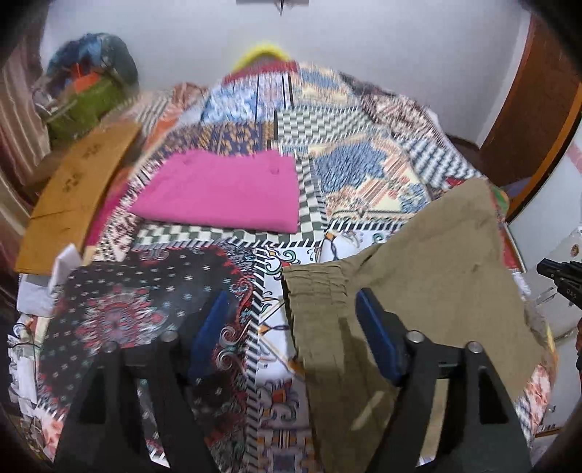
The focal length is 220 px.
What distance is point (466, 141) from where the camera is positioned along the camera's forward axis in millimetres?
1646

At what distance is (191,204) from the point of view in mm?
283

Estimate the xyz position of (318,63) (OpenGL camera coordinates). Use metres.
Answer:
(0.175, 1.120, -1.139)

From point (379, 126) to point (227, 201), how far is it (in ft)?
1.097

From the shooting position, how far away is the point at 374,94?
50.7cm

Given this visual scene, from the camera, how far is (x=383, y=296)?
0.612 feet

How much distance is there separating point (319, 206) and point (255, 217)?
0.300ft

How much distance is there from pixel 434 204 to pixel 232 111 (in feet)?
1.496

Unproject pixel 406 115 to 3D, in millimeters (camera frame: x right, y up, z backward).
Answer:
(292, 303, -457)

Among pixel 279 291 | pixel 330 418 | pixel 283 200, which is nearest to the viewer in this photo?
pixel 330 418

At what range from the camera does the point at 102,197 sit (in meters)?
0.367

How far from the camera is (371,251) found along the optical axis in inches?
8.60

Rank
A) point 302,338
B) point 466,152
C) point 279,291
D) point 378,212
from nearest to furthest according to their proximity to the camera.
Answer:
point 302,338
point 279,291
point 378,212
point 466,152

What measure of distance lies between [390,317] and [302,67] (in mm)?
725

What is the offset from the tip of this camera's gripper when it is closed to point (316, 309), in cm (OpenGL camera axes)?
(1.7, -1.7, -1.9)

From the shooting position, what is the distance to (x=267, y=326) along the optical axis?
0.211 m

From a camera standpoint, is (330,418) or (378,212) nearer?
(330,418)

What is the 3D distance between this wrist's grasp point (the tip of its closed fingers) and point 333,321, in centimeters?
4.2

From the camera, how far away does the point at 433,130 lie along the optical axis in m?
0.455

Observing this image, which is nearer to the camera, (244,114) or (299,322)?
(299,322)

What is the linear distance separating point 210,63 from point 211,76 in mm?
96

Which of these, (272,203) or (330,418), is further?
(272,203)

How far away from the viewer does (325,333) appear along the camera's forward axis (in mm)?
136

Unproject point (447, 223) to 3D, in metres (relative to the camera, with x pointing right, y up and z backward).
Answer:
(0.204, 0.014, -0.241)

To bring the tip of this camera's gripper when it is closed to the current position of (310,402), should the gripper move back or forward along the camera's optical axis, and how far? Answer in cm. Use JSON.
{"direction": "back", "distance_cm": 2.8}

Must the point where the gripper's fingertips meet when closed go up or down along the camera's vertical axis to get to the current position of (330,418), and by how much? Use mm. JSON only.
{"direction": "down", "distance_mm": 72}

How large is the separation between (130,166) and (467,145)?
8.899ft
